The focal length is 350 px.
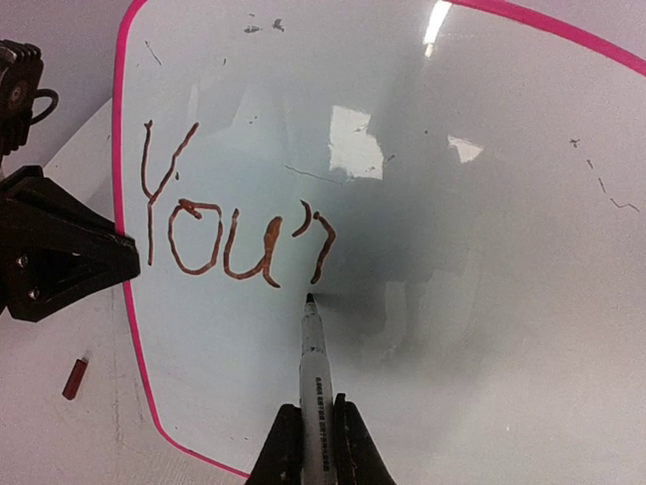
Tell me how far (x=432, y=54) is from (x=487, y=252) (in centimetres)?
7.4

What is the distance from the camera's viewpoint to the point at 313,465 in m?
0.068

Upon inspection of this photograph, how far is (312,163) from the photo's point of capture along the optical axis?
0.126 metres

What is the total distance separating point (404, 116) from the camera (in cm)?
11.1

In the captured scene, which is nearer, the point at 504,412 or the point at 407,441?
the point at 504,412

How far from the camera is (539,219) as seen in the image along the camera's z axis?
0.359 feet

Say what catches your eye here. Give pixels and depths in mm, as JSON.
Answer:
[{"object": "thin marker", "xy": [313, 354], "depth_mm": 108}]

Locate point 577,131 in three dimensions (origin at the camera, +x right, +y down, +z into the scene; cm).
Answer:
(9.2, -3.9, 9.5)

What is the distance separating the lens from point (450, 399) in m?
0.147

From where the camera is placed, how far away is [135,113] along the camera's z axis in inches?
5.39

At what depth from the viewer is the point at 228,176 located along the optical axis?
0.447 feet

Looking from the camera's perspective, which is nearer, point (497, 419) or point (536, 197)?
point (536, 197)

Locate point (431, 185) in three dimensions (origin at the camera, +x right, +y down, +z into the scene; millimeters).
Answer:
(41, -20, 117)

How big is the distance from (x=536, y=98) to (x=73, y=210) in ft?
0.717

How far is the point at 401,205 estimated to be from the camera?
0.402ft

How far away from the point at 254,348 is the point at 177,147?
102mm

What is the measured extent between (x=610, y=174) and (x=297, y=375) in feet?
0.541

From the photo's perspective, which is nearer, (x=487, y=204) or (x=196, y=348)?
(x=487, y=204)
